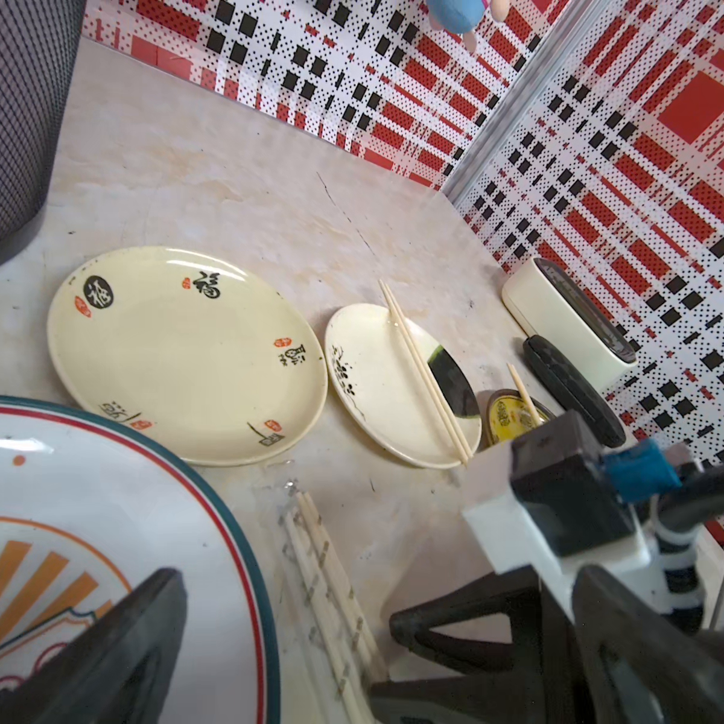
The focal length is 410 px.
Projected onto the approach axis, the distance from the fingertips to the white plate at x=183, y=350 comes to 153 millimeters.
In the left-right direction, the white plate at x=183, y=350 is displaced from the claw by 113 millimeters to the left.
